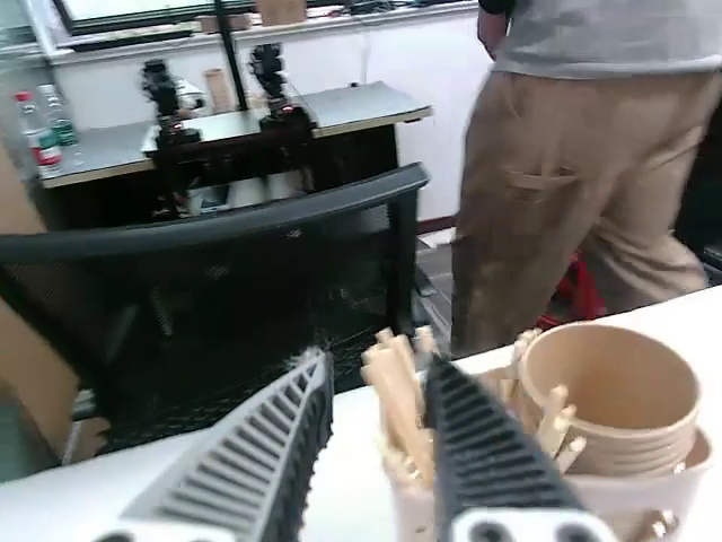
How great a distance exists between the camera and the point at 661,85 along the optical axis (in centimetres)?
73.0

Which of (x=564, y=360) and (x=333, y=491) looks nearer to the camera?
(x=564, y=360)

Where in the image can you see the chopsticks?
(396, 407)

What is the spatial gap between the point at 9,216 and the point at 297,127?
0.653 meters

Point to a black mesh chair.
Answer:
[226, 282]

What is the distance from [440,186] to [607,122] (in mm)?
1542

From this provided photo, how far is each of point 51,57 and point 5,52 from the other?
1.066ft

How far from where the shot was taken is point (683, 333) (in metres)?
0.507

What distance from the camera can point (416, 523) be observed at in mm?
233

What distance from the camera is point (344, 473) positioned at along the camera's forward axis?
421 millimetres

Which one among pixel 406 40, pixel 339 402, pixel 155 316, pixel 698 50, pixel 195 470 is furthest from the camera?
pixel 406 40

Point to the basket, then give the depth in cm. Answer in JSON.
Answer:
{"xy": [690, 484], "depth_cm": 22.3}

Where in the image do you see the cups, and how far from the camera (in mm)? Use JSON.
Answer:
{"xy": [610, 391], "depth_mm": 263}

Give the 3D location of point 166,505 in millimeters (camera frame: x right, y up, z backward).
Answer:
(-31, -37, -80)

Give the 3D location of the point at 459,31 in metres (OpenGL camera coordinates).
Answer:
(0.398, 0.980, -2.081)

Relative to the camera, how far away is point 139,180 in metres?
1.529

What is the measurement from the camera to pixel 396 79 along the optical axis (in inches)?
82.21

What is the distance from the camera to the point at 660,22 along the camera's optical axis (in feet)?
2.213

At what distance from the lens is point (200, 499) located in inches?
3.24

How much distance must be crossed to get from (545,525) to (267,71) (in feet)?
4.200

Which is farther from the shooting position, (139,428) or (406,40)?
(406,40)
